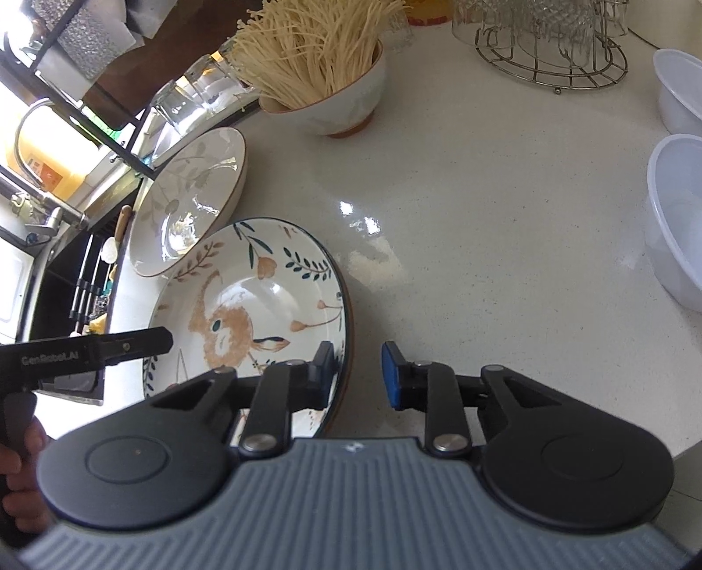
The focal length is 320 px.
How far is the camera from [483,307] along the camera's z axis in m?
0.177

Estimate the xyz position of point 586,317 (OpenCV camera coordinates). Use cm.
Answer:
(13.1, 2.8, 14.9)

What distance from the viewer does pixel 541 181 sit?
0.192 metres

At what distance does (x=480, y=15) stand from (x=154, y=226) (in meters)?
0.409

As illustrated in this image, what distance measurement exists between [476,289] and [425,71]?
23.7 centimetres

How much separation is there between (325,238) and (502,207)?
129 mm

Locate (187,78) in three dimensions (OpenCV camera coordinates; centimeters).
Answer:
(-23.8, -27.1, 35.7)

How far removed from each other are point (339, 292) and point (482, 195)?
119 mm

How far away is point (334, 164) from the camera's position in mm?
272

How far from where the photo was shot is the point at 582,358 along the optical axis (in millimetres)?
142

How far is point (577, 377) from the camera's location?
13.9 centimetres

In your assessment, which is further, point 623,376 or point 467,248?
point 467,248

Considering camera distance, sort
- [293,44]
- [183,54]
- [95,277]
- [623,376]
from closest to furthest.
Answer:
[623,376] < [293,44] < [183,54] < [95,277]

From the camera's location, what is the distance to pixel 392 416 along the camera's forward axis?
0.563 ft

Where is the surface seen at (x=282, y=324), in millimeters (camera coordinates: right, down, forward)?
(-48, 36, 207)

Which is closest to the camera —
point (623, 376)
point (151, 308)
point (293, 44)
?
point (623, 376)

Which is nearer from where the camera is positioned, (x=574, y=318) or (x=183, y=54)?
(x=574, y=318)

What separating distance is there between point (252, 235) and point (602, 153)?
270 millimetres

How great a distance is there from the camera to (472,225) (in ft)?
0.657

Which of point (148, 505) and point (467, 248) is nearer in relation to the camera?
point (148, 505)

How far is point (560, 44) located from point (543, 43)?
0.052 ft

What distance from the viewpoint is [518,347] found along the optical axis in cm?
16.0

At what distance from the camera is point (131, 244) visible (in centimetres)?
31.2
